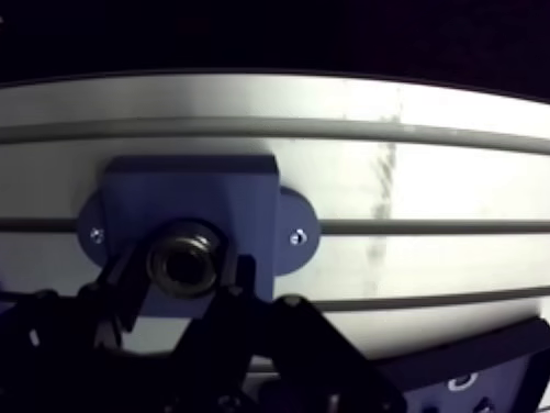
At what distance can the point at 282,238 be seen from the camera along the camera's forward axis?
0.199 m

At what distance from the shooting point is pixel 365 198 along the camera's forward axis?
20.3 centimetres

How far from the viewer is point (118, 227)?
0.571ft

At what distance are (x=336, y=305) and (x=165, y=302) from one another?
0.326 feet

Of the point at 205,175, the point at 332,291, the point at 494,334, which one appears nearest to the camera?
the point at 205,175

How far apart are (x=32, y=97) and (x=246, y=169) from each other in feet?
0.356

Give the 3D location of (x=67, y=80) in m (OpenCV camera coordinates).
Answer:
(-0.095, -0.058, 0.170)

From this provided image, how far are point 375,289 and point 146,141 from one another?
144mm

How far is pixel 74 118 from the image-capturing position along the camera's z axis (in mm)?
176

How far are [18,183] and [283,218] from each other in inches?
5.39

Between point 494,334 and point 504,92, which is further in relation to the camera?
point 494,334

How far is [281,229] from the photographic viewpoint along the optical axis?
197mm

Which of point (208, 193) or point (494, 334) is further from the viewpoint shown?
point (494, 334)

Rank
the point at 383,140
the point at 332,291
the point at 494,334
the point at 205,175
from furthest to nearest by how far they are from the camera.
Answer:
the point at 494,334, the point at 332,291, the point at 383,140, the point at 205,175

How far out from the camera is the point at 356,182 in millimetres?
200

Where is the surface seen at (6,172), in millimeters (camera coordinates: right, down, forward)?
(-138, -18, 184)

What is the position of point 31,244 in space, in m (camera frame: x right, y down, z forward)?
(-0.133, 0.020, 0.202)

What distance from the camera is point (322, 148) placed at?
19.1 centimetres

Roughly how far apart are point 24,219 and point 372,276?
194 mm

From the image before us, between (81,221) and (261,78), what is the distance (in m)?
0.108

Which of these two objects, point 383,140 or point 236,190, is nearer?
point 236,190

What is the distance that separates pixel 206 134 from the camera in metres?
0.188

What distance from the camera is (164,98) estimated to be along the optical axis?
6.96 inches
